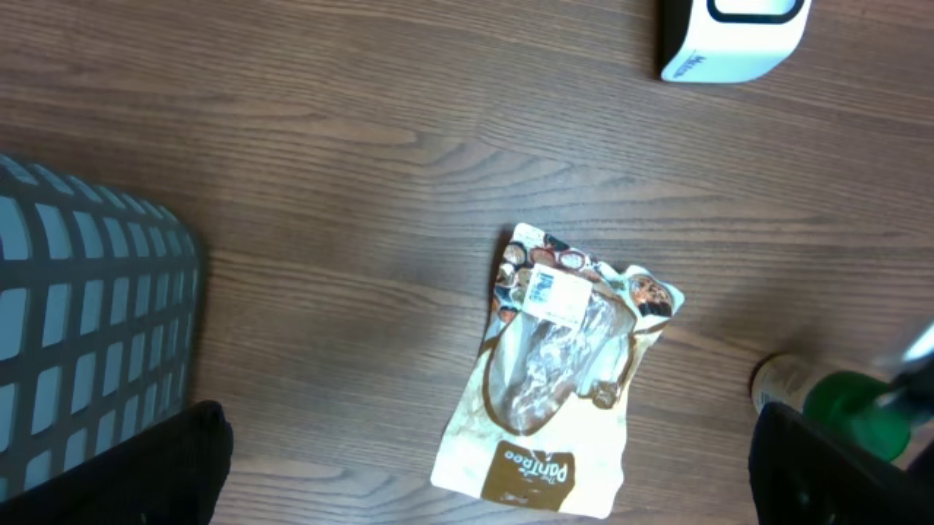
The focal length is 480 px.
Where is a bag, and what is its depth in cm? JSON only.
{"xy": [533, 442], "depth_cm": 37.5}
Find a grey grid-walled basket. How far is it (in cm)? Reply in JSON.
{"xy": [102, 263], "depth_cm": 22.2}
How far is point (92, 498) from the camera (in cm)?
6.0
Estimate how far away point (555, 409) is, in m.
0.382
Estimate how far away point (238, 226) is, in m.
0.379
